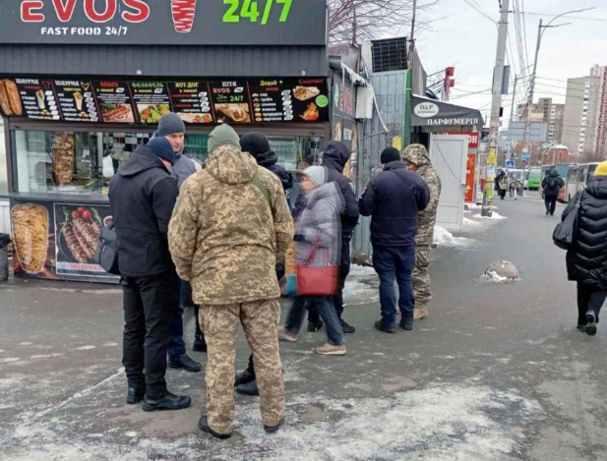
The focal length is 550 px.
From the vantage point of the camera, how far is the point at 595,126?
66520 mm

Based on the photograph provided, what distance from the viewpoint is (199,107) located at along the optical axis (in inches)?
289

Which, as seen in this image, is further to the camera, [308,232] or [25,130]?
[25,130]

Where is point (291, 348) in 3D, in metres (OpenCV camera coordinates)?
(-0.11, 1.11, 5.12)

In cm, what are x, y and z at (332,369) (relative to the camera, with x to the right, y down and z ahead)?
(24, 117, 462)

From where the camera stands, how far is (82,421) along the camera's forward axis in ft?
11.9

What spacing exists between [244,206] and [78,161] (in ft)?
19.8

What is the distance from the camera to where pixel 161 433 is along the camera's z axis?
3.46 metres

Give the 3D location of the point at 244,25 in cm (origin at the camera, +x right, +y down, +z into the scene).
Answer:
(-73, -255, 677)

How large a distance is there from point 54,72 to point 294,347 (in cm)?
501

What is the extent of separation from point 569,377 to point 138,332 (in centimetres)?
353

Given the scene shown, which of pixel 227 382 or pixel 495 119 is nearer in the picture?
pixel 227 382

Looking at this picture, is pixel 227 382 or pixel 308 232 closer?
pixel 227 382

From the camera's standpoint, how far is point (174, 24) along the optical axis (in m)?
6.90

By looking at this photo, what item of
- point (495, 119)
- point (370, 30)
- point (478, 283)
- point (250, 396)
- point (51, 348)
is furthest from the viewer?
point (370, 30)

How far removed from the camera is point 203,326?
3.37 meters

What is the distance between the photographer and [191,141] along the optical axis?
7.75 m

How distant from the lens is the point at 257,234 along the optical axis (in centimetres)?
329

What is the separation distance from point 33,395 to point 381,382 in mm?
2637

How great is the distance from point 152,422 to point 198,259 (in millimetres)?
1206

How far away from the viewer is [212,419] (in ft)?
11.0

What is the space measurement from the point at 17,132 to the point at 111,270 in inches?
201

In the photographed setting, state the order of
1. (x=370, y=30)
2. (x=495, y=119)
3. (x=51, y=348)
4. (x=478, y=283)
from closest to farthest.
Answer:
(x=51, y=348) < (x=478, y=283) < (x=495, y=119) < (x=370, y=30)
